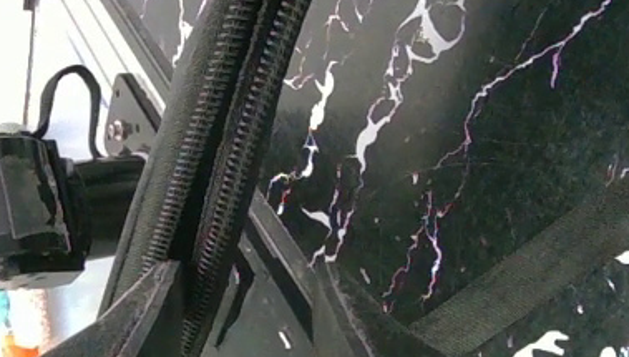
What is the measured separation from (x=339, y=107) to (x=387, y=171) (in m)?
0.039

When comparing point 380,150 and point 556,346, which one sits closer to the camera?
point 556,346

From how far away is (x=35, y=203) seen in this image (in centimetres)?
37.4

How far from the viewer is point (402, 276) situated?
291 millimetres

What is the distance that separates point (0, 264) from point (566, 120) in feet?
0.939

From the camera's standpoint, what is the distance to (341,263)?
0.324 meters

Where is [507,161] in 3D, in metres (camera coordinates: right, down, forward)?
(0.063, -0.005, 0.243)

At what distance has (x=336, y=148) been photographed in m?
0.317

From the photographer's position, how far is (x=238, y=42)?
0.118 m

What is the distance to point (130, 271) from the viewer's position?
0.456 feet

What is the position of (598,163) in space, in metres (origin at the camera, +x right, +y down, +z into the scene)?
(0.082, -0.004, 0.217)

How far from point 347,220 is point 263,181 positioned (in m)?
0.068

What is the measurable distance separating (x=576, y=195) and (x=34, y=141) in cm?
29.0

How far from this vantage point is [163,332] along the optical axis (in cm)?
10.1

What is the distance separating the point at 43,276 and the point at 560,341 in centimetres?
27.6

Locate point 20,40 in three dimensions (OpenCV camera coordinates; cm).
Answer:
(-29.1, -13.6, 68.7)

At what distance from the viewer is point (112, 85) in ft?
1.741

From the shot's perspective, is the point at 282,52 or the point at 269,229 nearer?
the point at 282,52

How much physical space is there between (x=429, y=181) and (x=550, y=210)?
5.3 cm

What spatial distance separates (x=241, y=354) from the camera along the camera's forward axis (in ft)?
1.351

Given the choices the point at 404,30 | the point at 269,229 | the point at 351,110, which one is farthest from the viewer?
the point at 269,229

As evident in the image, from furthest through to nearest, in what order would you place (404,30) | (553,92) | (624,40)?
(404,30), (553,92), (624,40)

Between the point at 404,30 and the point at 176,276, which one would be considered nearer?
the point at 176,276
